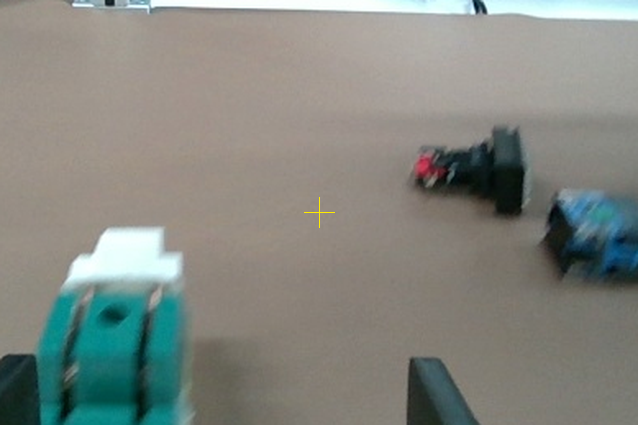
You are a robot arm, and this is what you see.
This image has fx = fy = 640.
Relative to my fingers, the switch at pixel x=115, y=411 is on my left.
